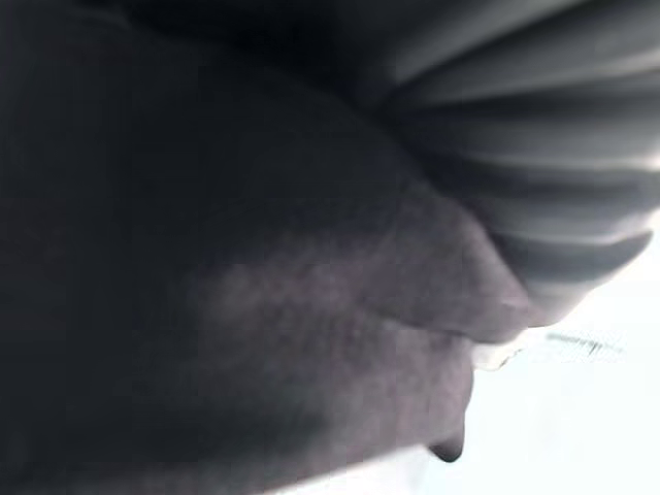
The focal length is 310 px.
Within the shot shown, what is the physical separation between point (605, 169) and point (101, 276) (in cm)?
10.2

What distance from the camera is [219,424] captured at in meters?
0.066

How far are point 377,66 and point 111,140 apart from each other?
5.4 centimetres

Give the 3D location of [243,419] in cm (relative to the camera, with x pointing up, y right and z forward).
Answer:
(-3.6, -2.1, 6.9)

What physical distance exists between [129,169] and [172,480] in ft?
0.200

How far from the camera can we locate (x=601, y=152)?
6.0cm

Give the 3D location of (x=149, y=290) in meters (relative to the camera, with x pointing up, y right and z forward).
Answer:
(-0.007, -0.038, 0.063)

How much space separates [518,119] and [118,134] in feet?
0.259

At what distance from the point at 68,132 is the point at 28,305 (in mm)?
33

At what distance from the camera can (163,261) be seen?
0.064m

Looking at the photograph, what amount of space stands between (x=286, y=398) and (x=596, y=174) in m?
0.082

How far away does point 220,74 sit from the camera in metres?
0.068

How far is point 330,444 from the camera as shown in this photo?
0.246 ft

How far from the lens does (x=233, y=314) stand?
68 millimetres

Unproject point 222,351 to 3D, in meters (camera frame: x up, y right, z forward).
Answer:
(-0.020, -0.025, 0.068)

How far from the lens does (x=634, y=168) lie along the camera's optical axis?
0.062 metres

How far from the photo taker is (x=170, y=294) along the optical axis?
0.212 feet

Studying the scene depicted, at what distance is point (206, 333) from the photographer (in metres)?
0.067
